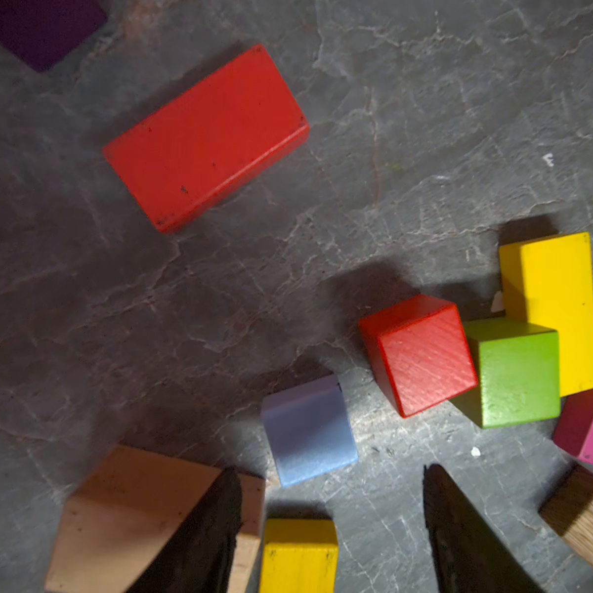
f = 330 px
[request] Please give the horizontal and the vertical move that line up the jaws with the red cube near (x=421, y=355). Report lengths in centimetres.
[reply] 2.9 cm to the right and 2.2 cm up
[request] distance camera the red cube near (x=421, y=355)
Report lengths in centimetres.
[reply] About 11.0 cm
